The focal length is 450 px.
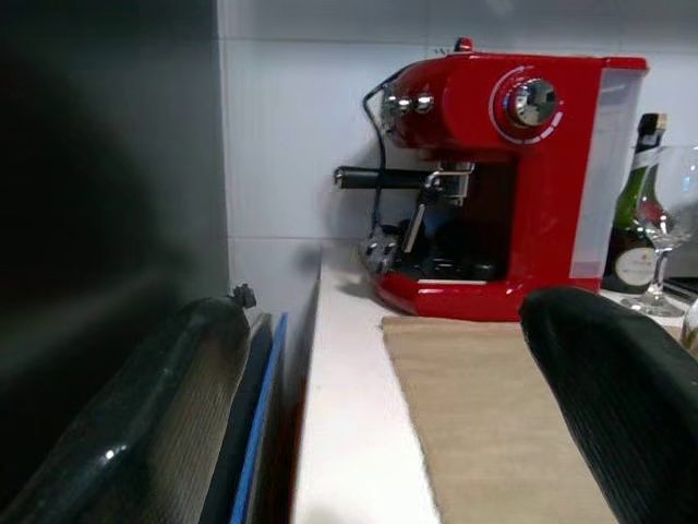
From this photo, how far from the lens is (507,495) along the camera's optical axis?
0.750ft

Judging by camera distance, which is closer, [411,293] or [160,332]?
[160,332]

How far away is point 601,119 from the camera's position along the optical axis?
1.418 feet

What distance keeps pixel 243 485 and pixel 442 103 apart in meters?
0.360

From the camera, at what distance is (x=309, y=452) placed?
0.826 feet

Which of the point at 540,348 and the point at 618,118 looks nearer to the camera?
the point at 540,348

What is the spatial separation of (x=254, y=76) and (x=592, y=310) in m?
0.607

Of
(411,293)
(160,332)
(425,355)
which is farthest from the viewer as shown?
(411,293)

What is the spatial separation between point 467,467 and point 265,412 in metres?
0.206

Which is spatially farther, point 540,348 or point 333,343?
point 333,343

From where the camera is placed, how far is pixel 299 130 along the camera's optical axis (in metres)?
0.624

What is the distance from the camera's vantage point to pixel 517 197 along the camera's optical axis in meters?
0.452

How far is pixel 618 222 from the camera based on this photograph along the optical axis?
0.589 metres

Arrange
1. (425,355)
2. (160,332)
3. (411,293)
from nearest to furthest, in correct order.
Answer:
(160,332) → (425,355) → (411,293)

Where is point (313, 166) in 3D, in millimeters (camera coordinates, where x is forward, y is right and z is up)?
(641, -58, 138)

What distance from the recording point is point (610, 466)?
0.240 ft

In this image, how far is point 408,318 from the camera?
45.5 centimetres

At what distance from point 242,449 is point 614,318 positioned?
324 mm

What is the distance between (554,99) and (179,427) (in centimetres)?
44.1

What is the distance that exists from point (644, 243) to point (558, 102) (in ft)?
0.864

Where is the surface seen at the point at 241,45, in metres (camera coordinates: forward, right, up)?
(0.588, -0.150, 0.290)

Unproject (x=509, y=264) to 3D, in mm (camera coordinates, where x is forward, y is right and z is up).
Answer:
(471, 166, -3)

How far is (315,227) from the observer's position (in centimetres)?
67.0
